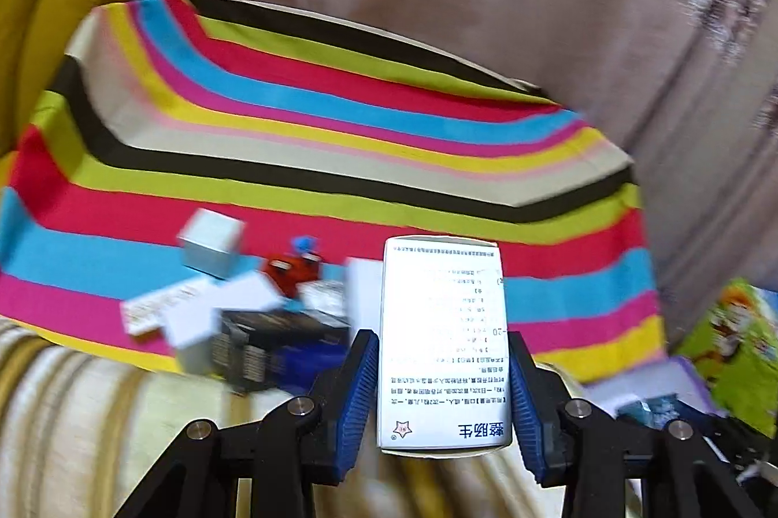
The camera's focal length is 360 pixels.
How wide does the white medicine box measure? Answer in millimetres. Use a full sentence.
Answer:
Side to side, the width of the white medicine box is about 38 mm.
